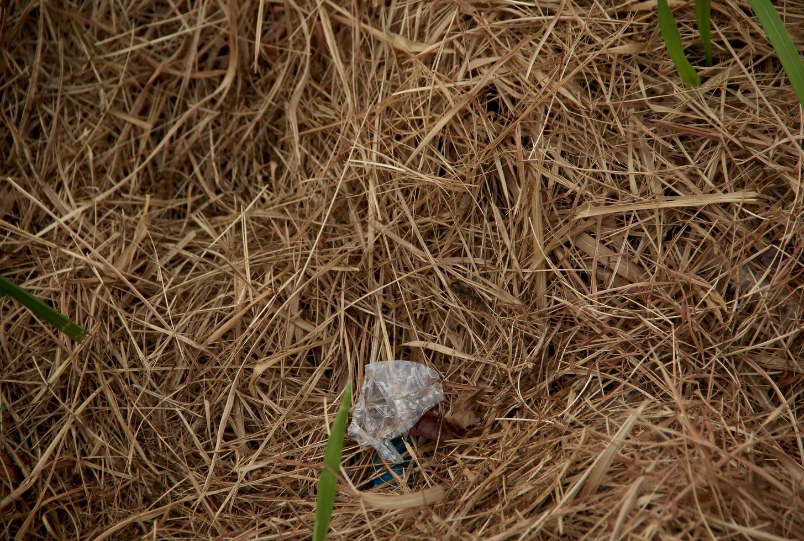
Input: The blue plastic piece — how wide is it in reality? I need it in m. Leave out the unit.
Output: 0.026
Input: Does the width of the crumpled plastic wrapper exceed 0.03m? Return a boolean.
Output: True
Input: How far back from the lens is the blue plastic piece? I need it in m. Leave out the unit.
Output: 0.531
